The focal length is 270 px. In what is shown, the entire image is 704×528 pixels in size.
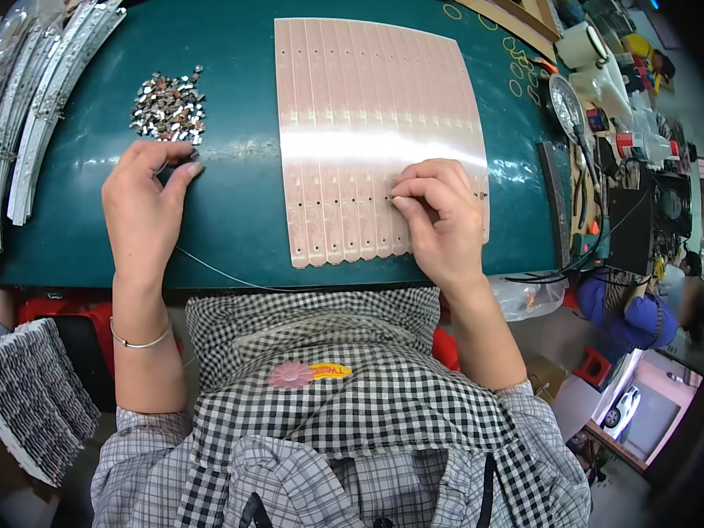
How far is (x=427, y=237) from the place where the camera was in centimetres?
23.0

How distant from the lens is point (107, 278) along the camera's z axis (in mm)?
164

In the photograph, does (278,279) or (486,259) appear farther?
(486,259)

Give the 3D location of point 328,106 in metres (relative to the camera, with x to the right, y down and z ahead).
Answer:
(-0.021, -0.154, 0.232)

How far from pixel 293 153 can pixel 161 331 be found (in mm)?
207

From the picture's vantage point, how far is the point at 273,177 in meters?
0.24

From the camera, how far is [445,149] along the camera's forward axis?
0.894ft

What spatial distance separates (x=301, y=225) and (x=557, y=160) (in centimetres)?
43.5

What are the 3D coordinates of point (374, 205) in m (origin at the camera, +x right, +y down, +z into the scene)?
(0.022, -0.057, 0.265)

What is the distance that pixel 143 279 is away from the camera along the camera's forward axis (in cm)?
16.0

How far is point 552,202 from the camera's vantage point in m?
0.34

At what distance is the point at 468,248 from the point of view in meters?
0.21

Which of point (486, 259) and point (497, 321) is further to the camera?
point (486, 259)

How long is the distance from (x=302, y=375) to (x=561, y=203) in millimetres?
446

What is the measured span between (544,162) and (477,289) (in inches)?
10.59

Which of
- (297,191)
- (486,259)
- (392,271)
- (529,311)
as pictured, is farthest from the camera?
(529,311)

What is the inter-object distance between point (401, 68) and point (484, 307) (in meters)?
0.27

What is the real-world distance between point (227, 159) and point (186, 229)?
79mm

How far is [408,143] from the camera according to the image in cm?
26.1

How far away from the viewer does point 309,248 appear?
0.840 ft

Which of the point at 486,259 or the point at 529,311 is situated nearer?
the point at 486,259

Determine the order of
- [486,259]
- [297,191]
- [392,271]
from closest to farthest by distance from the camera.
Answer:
[297,191] → [392,271] → [486,259]

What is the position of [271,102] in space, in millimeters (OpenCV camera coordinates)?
(-76, -159, 222)
